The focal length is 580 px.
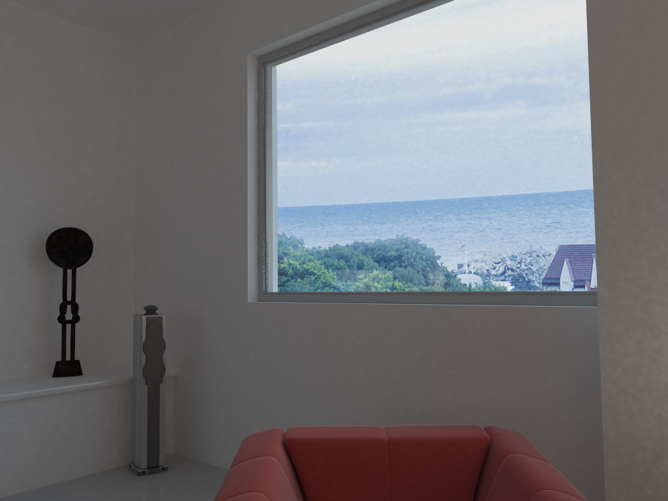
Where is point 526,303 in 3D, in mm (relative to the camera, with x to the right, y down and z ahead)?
(958, 262, 2885)

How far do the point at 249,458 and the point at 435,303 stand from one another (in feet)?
4.97

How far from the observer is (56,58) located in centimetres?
464

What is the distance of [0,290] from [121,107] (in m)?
1.84

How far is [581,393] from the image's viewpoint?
8.53 ft

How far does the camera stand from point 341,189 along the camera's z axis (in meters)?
3.73

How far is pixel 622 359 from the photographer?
2313 millimetres

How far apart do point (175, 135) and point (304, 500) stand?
343 cm

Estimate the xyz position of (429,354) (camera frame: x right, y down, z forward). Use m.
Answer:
(0.51, 0.56, 3.12)

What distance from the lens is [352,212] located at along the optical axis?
3666mm

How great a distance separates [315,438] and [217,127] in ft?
9.37

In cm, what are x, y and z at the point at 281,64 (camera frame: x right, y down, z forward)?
(-38, -133, 415)

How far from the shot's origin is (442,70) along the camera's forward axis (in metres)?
3.28

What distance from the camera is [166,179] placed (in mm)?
4813

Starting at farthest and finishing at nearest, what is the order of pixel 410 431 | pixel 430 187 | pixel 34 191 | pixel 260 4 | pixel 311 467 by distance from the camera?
pixel 34 191 > pixel 260 4 > pixel 430 187 > pixel 410 431 > pixel 311 467

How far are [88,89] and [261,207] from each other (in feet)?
6.41

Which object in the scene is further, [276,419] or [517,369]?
[276,419]

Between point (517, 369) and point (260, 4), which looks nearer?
point (517, 369)

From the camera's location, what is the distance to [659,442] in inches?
87.3

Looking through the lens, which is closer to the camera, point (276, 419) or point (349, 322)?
point (349, 322)

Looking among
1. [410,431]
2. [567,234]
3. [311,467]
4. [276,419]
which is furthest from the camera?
[276,419]

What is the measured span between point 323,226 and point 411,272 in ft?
2.46

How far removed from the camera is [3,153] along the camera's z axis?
4310 mm
